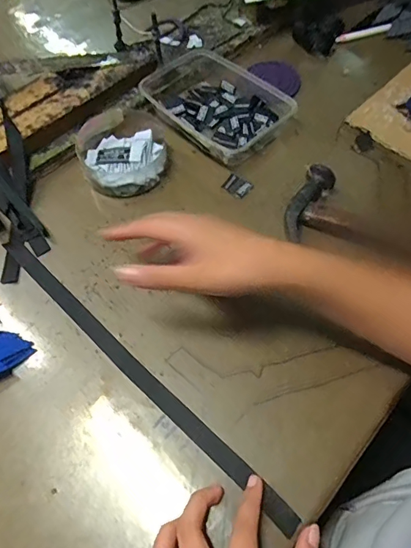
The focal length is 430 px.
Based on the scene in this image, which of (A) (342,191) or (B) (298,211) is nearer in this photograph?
(B) (298,211)

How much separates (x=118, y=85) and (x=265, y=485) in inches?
18.28

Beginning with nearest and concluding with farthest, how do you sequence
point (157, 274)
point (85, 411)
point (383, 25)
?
1. point (157, 274)
2. point (85, 411)
3. point (383, 25)

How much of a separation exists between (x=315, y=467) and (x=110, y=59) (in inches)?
20.30

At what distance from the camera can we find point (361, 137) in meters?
0.527

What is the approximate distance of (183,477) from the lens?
338mm

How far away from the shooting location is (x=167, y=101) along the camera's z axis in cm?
56.8

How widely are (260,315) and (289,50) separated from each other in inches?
17.05

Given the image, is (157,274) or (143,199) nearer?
(157,274)

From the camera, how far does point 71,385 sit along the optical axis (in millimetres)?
377

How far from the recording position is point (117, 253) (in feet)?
1.459

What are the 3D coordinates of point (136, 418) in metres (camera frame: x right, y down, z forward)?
(-0.057, 0.119, 0.360)

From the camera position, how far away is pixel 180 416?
0.359 meters

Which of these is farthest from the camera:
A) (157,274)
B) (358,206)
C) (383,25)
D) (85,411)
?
(383,25)

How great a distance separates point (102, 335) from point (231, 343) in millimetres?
118

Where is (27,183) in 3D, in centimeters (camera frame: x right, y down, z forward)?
(-19.5, -9.9, 47.6)

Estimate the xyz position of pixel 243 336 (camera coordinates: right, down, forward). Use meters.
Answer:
(0.035, 0.057, 0.395)

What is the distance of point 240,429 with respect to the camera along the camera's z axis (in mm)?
352

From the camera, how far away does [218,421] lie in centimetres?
35.6

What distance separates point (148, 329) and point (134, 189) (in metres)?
0.169

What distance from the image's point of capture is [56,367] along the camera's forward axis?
38.3 cm

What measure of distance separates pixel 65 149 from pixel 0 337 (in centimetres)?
23.3
